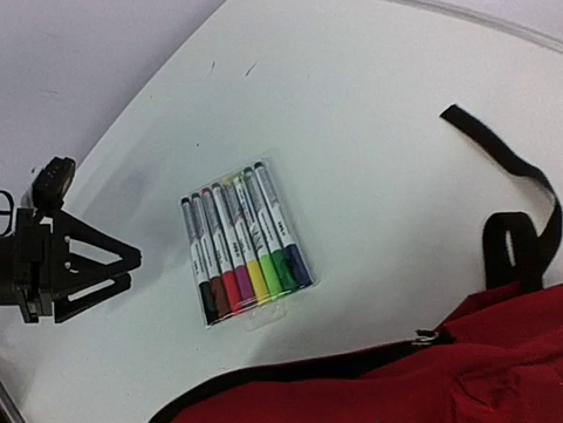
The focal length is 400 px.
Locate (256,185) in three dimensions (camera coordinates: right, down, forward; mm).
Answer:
(-25, -26, 409)

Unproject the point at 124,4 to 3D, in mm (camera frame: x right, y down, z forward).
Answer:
(-217, -296, 490)

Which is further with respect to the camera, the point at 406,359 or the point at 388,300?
the point at 388,300

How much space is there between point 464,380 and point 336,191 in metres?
0.247

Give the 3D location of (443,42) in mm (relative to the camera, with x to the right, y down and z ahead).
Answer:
(196, -206, 436)

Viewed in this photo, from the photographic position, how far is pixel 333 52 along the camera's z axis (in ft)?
1.563

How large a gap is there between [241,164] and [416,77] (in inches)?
8.58

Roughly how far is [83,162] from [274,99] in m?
0.282

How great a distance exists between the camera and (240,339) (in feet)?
1.117

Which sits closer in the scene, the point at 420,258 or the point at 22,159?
the point at 420,258

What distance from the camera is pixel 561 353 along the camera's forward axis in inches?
5.89

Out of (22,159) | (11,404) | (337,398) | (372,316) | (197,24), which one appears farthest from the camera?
(197,24)

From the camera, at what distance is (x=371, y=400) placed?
163 millimetres

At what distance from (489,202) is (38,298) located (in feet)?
1.258

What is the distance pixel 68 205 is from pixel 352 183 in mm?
369

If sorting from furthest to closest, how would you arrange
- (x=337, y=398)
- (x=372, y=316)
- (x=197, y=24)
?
(x=197, y=24)
(x=372, y=316)
(x=337, y=398)

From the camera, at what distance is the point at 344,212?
0.370 meters

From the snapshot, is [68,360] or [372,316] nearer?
[372,316]

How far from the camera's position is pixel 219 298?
0.358 metres

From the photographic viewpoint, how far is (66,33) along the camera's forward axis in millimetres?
440

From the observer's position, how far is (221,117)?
47.4 centimetres

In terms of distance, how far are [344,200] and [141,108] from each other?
330 mm

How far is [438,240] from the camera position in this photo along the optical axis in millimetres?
331
